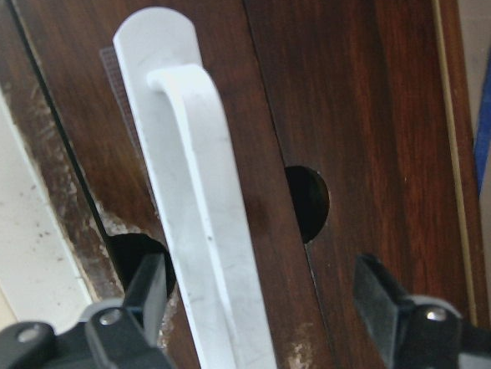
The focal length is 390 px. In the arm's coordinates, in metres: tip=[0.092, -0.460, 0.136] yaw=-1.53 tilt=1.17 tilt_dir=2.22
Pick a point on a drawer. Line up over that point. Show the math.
Drawer: at (349, 92)
Where the gripper would land: (258, 261)
Gap right in the picture ≈ -0.037 m (as if seen from straight overhead; perspective puts the point's pixel right of the landing spot)
Gap up in the picture ≈ 0.038 m
Picture right, in the arm's axes = (cos(yaw), sin(yaw)) = (cos(-1.53), sin(-1.53)) = (0.041, -0.999)
Picture up, in the arm's axes = (-sin(yaw), cos(yaw)) = (0.999, 0.041)
Move = gap right * picture right + gap up * picture up = -0.037 * (0.041, -0.999) + 0.038 * (0.999, 0.041) = (0.036, 0.039) m
Goal = tip + move = (0.092, -0.460) + (0.036, 0.039) = (0.128, -0.421) m
Distance to move = sqrt(0.036^2 + 0.039^2) = 0.053 m
Lined up already (within 0.02 m)? 0.053 >= 0.02, so no
